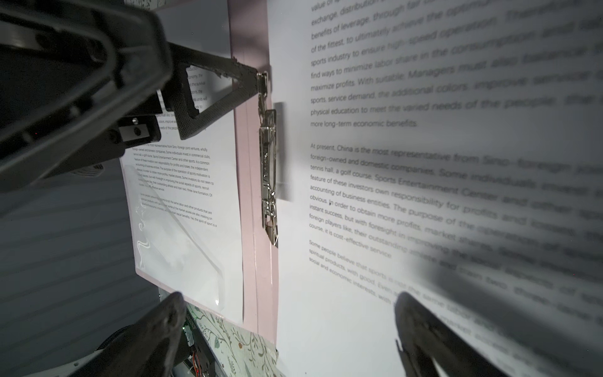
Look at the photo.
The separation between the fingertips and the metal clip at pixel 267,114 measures 123 mm.
